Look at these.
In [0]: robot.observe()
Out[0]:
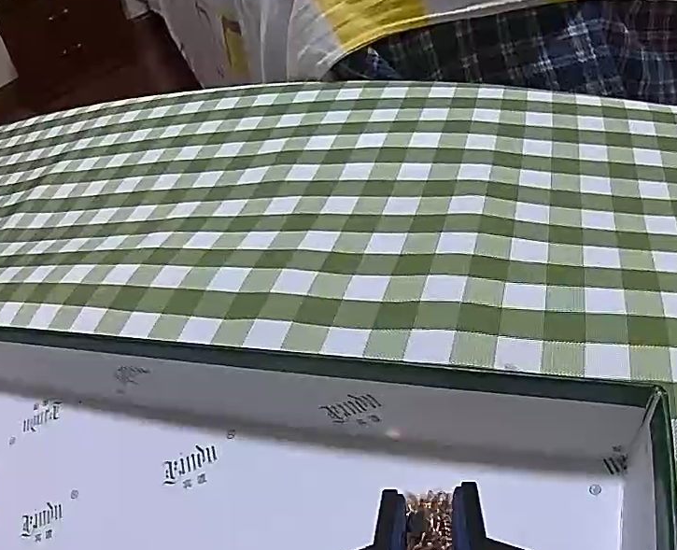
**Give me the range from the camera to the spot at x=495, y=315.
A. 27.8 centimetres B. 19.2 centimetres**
B

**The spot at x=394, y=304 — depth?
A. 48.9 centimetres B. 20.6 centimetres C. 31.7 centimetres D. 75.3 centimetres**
B

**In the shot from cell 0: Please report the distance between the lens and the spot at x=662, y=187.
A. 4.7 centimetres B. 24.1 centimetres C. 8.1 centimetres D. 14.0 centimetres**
B

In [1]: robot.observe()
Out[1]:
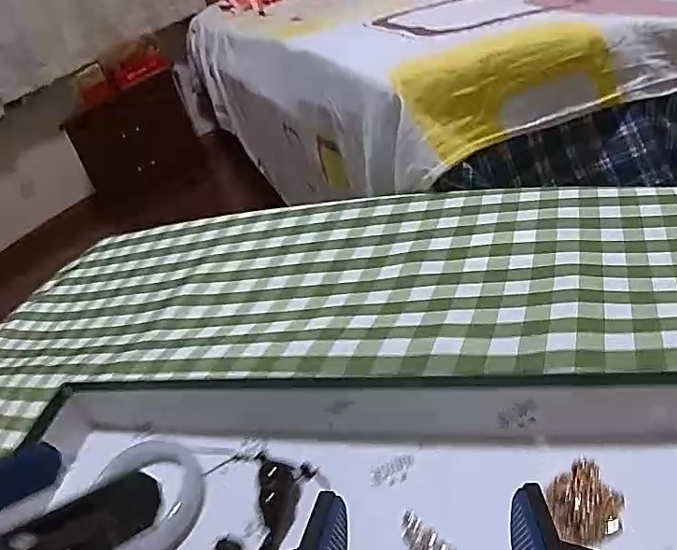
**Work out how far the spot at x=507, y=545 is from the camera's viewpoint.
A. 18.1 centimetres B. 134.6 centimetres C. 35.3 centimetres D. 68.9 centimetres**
A

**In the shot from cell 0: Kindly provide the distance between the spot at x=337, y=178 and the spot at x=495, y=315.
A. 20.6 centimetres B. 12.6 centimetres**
B

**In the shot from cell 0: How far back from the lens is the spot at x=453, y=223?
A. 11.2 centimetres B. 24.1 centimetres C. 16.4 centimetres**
B

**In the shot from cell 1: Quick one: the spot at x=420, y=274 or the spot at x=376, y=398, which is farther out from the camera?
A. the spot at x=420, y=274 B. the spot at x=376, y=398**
A

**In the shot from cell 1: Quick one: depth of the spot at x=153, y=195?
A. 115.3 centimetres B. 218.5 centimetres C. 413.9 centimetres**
B

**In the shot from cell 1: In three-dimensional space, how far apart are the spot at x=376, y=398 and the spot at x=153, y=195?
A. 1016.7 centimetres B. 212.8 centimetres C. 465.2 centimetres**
B

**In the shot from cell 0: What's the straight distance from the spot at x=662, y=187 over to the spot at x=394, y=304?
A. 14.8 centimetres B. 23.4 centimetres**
A

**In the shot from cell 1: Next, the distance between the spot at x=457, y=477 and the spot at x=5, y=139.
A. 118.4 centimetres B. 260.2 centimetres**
B

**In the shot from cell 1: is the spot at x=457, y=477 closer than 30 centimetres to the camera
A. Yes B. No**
A

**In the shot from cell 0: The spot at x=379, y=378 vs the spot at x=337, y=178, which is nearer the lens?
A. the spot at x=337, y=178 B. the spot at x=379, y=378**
B

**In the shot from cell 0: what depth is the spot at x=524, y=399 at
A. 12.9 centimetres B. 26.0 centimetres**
A

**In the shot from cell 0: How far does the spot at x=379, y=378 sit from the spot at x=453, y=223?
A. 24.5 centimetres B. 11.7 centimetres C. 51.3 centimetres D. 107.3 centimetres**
B

